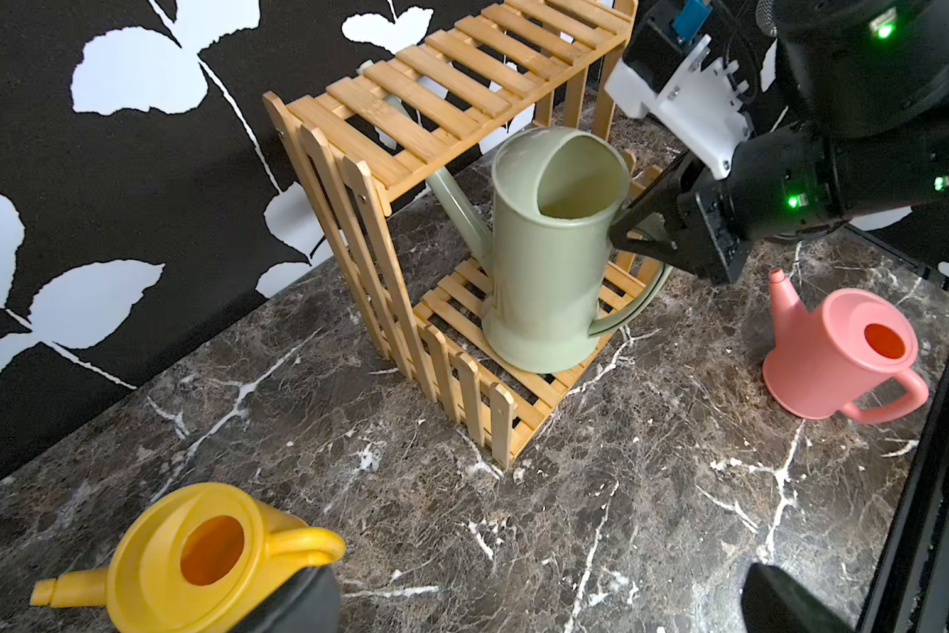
### From the camera's view, which side of the yellow watering can at column 206, row 553 should you push, right or left, to slide it toward the pink watering can at column 847, row 346?
left

### When the pale green watering can at column 537, row 291 is pulled away from the pink watering can at column 847, row 346, which side of the pale green watering can at column 537, row 291 goes first, left or right?
left

### Should the camera swing left or right to carry the yellow watering can at column 206, row 553 away from the centre of the view?
right

